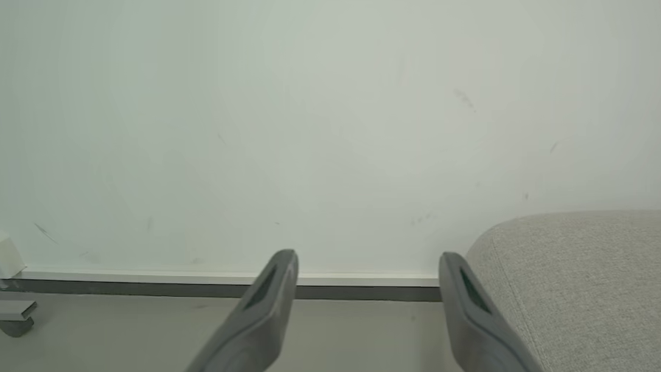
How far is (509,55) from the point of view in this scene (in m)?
0.556

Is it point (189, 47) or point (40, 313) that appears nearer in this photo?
point (189, 47)

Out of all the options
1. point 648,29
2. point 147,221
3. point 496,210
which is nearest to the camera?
point 648,29

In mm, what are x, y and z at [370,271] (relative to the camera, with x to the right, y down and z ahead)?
(84, 183, 761)

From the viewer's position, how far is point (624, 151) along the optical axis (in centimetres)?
57.1

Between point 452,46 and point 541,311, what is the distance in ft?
1.424

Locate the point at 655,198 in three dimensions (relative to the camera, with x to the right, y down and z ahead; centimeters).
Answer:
(59.4, 1.7, 58.9)

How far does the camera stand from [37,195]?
32.40 inches

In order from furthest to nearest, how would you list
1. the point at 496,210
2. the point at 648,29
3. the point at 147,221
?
the point at 147,221 > the point at 496,210 > the point at 648,29

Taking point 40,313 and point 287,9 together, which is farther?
point 40,313

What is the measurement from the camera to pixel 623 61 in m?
0.525

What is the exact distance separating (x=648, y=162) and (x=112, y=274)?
1136 millimetres

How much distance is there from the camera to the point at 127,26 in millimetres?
649

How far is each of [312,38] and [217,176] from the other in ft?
1.024

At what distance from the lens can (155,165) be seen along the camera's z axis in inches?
29.34

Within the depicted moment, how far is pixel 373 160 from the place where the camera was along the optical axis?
0.663 m

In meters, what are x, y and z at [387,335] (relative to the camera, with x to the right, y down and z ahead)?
(0.113, 0.300, 0.688)

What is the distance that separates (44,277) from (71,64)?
21.08 inches

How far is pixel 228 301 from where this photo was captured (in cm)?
83.7

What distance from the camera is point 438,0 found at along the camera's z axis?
1.804 feet

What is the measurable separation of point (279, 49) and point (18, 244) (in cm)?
79.4

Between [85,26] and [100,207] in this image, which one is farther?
[100,207]
